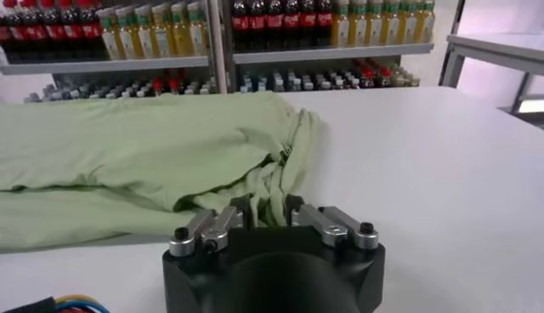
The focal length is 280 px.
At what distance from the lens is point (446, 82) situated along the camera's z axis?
42.74 inches

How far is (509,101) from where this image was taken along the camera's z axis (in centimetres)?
199.8

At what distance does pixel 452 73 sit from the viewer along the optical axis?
1.057 meters

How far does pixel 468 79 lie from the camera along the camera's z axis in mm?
1904

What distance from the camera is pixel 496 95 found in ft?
6.474

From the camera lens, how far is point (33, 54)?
3.573 ft

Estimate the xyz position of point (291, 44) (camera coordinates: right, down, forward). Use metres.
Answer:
(0.065, -0.454, 1.117)

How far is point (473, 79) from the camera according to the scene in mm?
1904

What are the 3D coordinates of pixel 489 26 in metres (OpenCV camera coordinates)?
(1.339, -0.817, 1.725)

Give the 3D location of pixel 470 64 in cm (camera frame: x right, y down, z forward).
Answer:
(130.7, -62.4, 184.4)

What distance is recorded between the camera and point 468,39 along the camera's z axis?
91.7 cm

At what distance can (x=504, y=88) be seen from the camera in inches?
76.54
